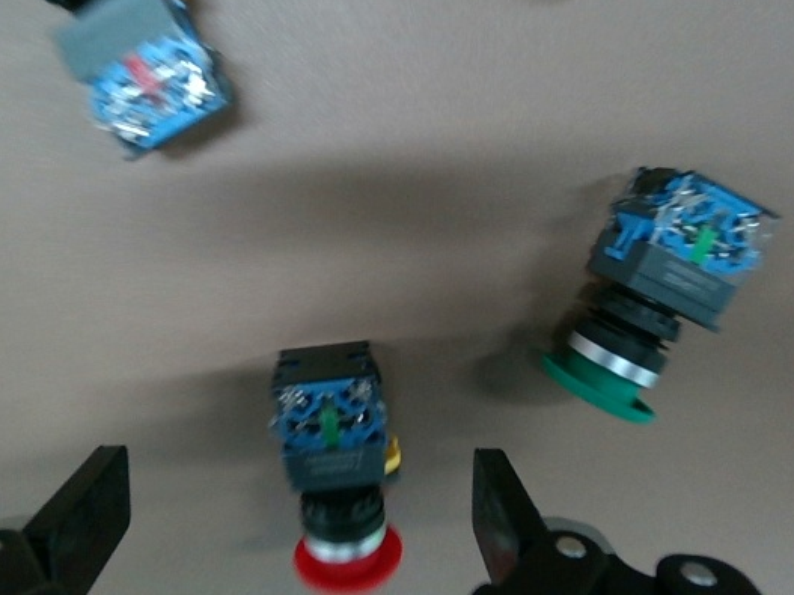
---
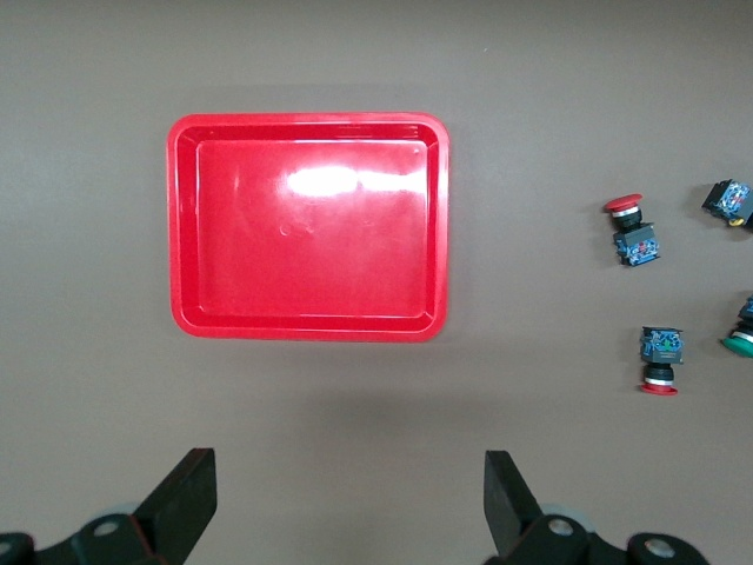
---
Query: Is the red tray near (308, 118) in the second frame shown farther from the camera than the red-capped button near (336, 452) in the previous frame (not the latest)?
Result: Yes.
